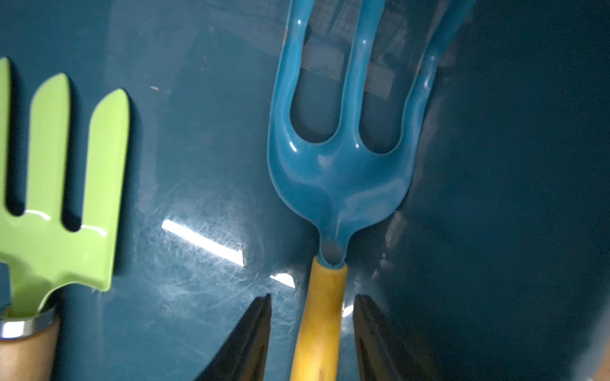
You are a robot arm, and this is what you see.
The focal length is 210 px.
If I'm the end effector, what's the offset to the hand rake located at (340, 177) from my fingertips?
Right by 0.015 m; up by 0.048 m; forward by 0.028 m.

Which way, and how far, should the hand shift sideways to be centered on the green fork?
Left by 0.110 m.

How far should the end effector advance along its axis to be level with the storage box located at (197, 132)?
Roughly 0.035 m.

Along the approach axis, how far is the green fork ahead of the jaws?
Roughly 0.021 m.

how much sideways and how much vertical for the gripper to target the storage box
Left by 0.051 m; up by 0.066 m.

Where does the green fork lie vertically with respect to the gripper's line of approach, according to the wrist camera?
Up by 0.047 m.

